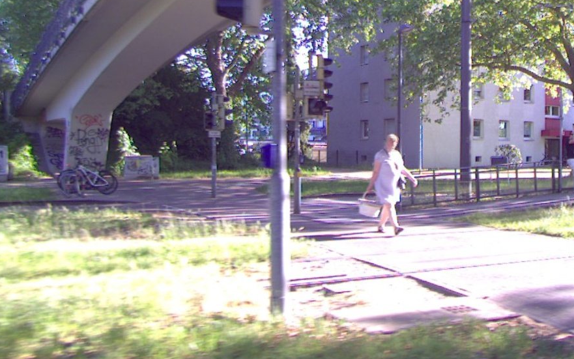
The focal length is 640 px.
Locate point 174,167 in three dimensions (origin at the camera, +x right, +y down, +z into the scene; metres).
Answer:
(-5.32, -0.60, 32.86)

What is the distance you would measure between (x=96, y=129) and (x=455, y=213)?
67.1ft

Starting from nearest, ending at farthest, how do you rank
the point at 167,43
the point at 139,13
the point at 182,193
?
the point at 139,13, the point at 167,43, the point at 182,193

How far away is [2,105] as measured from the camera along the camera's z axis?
1508 inches

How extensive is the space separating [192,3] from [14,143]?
18.7m

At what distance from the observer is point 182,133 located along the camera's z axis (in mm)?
39574

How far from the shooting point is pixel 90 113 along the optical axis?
97.5ft

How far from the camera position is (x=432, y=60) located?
84.3ft

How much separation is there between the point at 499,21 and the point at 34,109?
1034 inches

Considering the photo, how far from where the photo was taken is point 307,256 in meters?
8.47

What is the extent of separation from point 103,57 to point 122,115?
56.6 feet

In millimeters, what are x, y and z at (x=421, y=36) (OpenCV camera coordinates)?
(5357, -5469, 24902)

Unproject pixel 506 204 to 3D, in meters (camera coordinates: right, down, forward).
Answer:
(5.17, 0.59, 14.57)

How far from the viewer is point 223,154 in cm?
3592

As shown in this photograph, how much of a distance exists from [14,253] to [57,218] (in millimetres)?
3860

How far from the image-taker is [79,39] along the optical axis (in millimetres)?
23533

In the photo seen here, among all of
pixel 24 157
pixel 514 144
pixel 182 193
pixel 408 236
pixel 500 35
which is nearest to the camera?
pixel 408 236

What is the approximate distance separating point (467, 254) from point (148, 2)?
12262mm

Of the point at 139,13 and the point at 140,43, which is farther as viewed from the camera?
the point at 140,43

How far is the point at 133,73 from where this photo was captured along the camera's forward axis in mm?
24720

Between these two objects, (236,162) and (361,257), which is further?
(236,162)

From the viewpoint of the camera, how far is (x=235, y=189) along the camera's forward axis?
23424 millimetres
